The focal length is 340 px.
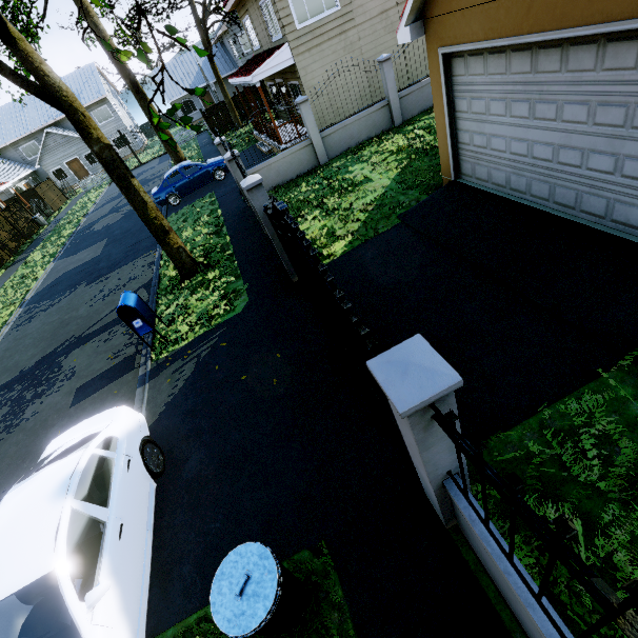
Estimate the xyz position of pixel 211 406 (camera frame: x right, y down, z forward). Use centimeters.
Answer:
(-198, 163, 620)

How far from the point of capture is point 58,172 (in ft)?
127

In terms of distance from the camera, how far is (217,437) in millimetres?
5624

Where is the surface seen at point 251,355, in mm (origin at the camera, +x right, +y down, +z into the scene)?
(-1362, 742, 6798)

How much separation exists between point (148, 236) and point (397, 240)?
12.9 metres

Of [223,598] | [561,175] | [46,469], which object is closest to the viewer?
[223,598]

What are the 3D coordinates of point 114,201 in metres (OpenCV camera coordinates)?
(-15.53, -8.88, 25.88)

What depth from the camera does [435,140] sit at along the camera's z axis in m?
11.0

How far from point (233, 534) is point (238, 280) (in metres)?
6.36

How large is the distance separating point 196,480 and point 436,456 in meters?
4.10

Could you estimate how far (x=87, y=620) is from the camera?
3369 mm

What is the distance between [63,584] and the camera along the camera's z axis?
3445 mm

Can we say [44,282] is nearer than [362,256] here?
No

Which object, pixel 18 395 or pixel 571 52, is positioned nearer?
pixel 571 52

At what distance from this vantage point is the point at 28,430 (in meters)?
7.92

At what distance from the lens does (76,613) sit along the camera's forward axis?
3.36m

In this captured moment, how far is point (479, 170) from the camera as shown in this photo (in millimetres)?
7091

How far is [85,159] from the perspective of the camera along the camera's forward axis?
3888cm

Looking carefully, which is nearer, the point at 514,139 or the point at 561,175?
the point at 561,175

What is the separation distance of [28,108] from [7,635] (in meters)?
53.6

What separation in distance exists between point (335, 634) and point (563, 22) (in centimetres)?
743

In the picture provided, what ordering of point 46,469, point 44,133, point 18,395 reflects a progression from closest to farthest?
point 46,469, point 18,395, point 44,133

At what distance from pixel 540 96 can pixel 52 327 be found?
1496 cm
